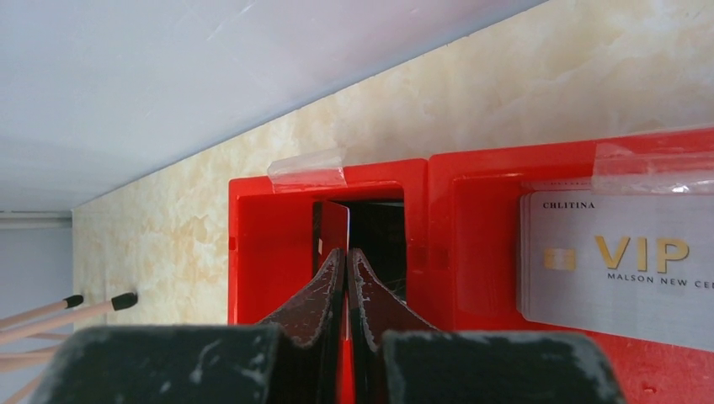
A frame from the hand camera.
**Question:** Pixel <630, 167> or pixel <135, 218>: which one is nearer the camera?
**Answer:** Of pixel <630, 167> and pixel <135, 218>, the shallower in depth is pixel <630, 167>.

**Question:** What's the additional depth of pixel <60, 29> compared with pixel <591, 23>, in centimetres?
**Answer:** The distance from the camera to pixel <60, 29> exceeds that to pixel <591, 23> by 2.5 cm.

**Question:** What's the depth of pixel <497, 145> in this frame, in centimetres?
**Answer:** Pixel <497, 145> lies at roughly 18.7 cm from the camera.

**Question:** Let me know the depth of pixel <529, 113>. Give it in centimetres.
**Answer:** Along the camera's viewing axis, pixel <529, 113> is 17.8 cm out.

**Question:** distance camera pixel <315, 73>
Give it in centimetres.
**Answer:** In this image, the depth of pixel <315, 73> is roughly 24.7 cm.

